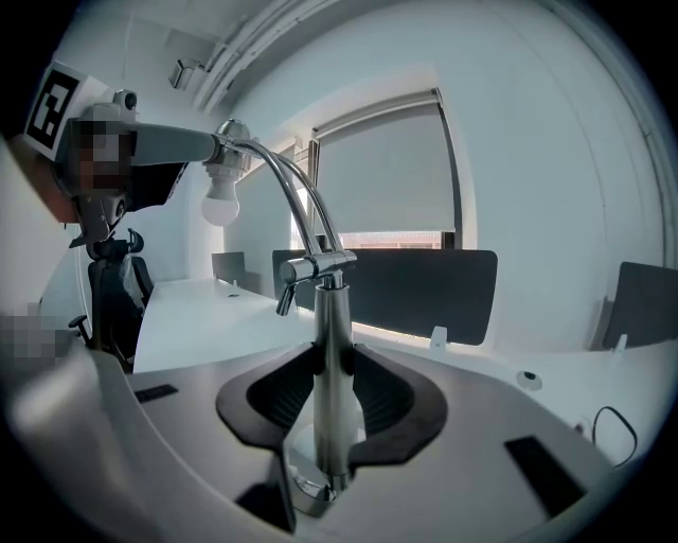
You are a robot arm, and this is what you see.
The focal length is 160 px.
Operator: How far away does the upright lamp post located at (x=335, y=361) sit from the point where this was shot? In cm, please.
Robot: Approximately 10.1 centimeters.
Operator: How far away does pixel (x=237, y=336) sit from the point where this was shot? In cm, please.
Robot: Approximately 43.2 centimeters.
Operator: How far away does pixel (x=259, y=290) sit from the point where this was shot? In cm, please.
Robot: Approximately 117.8 centimeters.
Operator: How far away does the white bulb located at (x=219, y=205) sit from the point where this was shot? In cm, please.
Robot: Approximately 16.4 centimeters.
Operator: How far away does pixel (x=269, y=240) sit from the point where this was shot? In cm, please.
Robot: Approximately 105.2 centimeters.
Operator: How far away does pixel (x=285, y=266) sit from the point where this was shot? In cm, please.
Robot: Approximately 8.3 centimeters.
